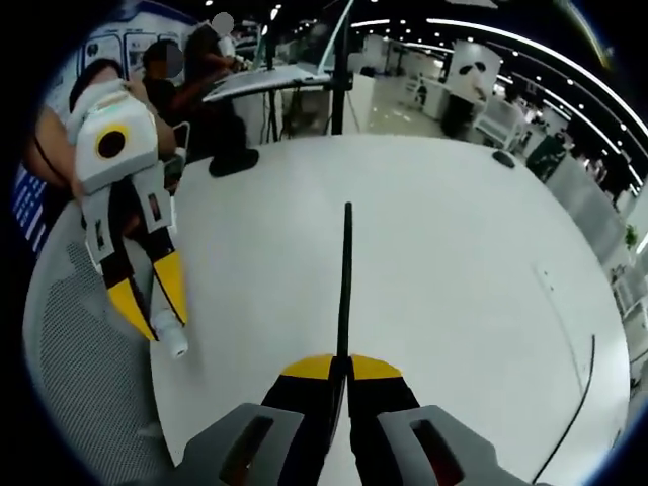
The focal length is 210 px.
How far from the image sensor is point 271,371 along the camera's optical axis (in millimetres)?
167

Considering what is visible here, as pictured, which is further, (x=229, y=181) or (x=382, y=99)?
(x=382, y=99)

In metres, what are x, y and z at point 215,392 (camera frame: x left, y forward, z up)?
(0.110, 0.145, -0.132)

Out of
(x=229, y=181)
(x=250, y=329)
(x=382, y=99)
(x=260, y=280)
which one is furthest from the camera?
(x=382, y=99)

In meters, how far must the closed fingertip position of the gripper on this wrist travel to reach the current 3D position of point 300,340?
0.075

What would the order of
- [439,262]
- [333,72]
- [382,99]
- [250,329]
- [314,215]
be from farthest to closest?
[382,99]
[333,72]
[314,215]
[439,262]
[250,329]

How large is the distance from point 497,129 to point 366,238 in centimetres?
266.6

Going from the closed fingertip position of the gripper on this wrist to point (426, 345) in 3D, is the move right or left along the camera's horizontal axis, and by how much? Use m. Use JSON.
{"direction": "right", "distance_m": 0.092}

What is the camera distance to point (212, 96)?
29.7 cm

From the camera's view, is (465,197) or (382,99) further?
(382,99)

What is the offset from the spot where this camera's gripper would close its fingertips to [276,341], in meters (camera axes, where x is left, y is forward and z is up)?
(0.057, 0.060, -0.024)

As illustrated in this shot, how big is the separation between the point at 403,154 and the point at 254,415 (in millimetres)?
504

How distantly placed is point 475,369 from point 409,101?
4984 mm

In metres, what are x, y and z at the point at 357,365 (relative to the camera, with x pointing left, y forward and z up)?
(-0.011, 0.091, -0.054)

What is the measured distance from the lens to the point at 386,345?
7.47 inches

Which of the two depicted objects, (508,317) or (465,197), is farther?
(465,197)

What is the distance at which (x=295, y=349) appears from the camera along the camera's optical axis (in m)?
0.182

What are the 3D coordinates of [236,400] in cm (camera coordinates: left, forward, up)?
(8.8, 14.5, -13.5)

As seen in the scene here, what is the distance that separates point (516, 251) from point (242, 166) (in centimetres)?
52.4

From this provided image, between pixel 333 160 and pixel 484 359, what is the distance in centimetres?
40.2

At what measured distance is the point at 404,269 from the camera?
24.5cm

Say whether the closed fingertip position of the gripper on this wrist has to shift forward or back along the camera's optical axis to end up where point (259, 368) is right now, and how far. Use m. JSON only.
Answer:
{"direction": "forward", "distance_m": 0.042}

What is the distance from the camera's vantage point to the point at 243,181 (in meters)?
0.330

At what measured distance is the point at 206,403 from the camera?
0.136 metres

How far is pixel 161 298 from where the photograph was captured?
19.3cm

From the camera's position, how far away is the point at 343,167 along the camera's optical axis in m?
0.369

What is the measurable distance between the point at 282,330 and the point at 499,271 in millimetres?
309
